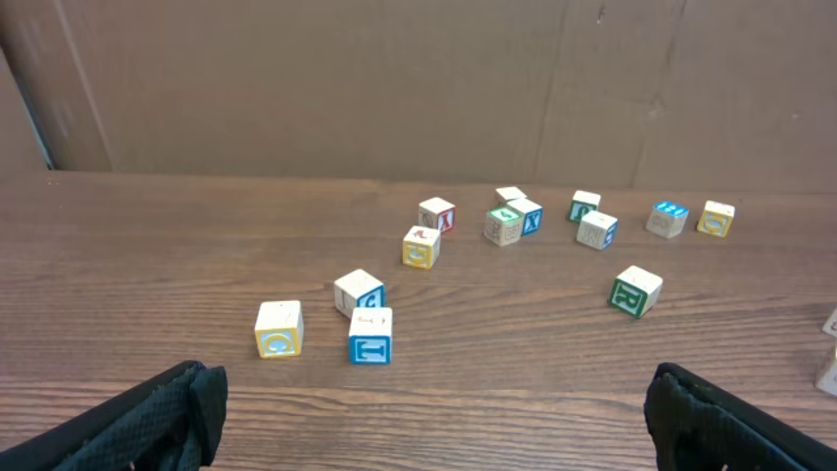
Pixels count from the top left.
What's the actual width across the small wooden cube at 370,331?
30 millimetres
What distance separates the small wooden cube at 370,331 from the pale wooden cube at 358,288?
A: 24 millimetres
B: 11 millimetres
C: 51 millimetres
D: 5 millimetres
C
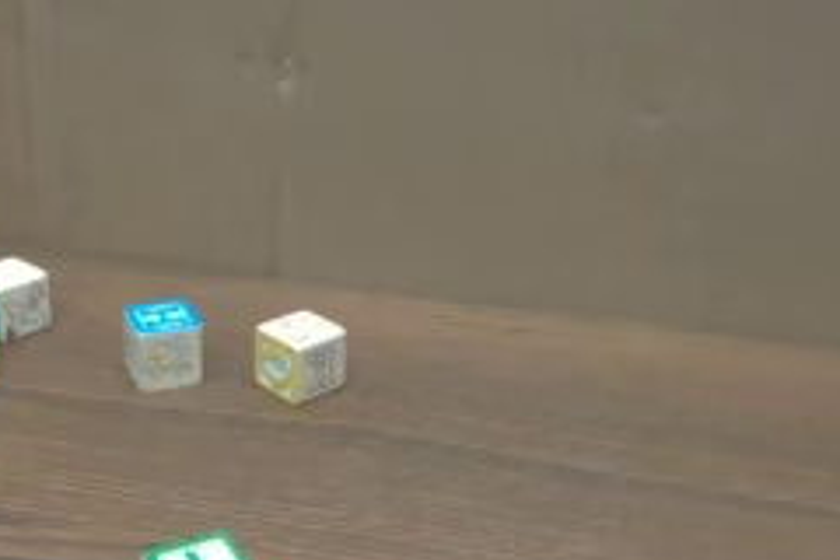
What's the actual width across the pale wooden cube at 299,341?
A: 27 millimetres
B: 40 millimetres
B
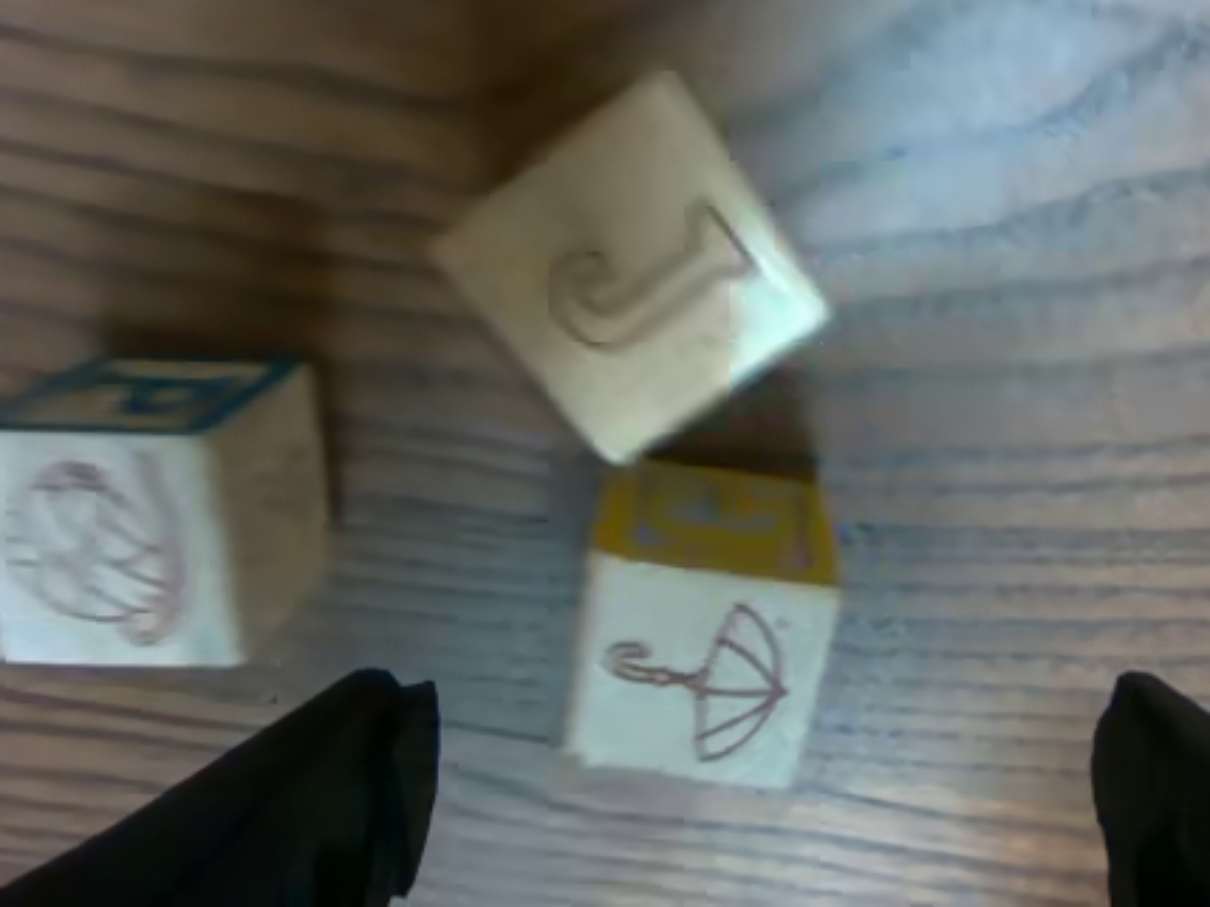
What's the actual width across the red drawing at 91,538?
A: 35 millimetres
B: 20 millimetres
B
